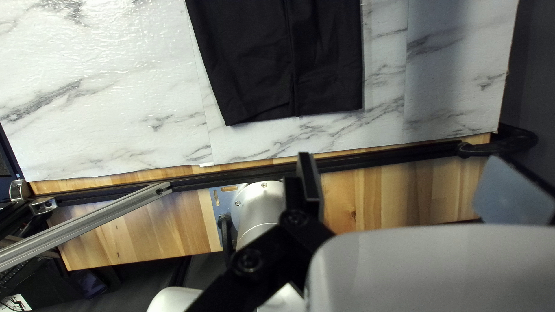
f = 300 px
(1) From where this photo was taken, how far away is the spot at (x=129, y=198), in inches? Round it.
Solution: 18 in.
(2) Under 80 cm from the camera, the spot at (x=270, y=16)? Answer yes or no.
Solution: Yes.
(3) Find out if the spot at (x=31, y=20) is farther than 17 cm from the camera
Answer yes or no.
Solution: Yes.
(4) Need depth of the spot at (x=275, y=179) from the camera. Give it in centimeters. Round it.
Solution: 50 cm.
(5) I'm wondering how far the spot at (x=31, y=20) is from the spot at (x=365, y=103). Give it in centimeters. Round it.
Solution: 49 cm.
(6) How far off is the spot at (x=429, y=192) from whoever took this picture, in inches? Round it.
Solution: 21 in.
